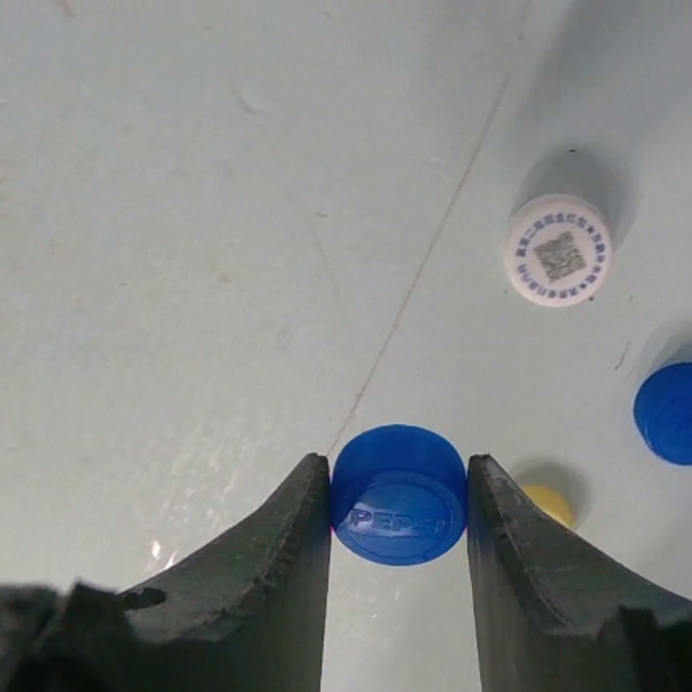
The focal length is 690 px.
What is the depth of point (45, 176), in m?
0.205
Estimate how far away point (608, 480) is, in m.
0.228
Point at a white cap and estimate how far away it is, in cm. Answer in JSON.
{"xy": [558, 246], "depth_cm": 18.6}
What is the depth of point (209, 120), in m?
0.194
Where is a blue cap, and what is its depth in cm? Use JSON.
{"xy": [686, 410], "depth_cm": 20.3}
